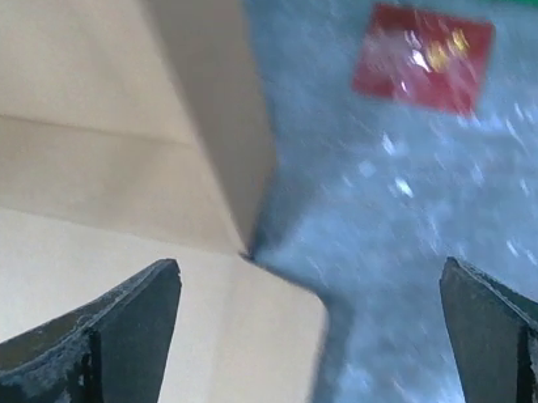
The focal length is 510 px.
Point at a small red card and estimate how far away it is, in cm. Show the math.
Position in the image: (420, 58)
Edge pixels: (363, 45), (485, 70)
Apparent span = sqrt((485 - 363)^2 + (70 - 45)^2) = 125 px
Physical span: about 7.1 cm
Depth = focal length * physical span / apparent span = 510 * 7.1 / 125 = 29.0 cm
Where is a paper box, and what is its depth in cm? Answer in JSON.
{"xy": [87, 141], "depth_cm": 31.9}
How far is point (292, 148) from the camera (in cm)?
29.6
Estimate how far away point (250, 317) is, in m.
0.276
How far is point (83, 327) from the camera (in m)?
0.095
